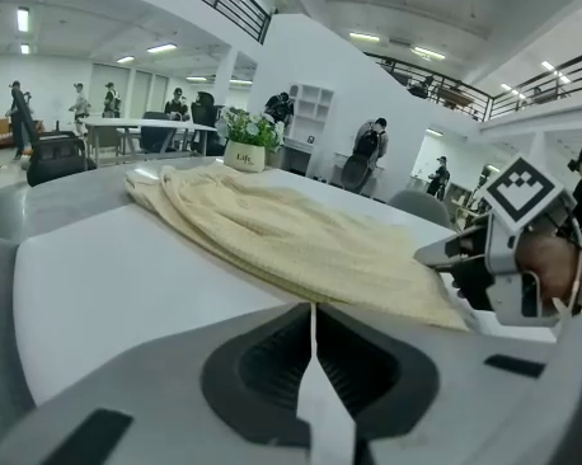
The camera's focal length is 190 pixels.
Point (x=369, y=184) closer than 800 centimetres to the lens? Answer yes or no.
Yes.
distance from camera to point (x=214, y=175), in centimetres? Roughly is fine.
About 34 centimetres.
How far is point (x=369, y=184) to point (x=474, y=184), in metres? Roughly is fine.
It's about 4.24 metres.
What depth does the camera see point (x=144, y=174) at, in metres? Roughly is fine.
Somewhere near 0.35 metres.
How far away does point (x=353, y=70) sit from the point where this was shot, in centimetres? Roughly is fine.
285 centimetres from the camera.
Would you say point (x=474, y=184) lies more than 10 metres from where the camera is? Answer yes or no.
No.
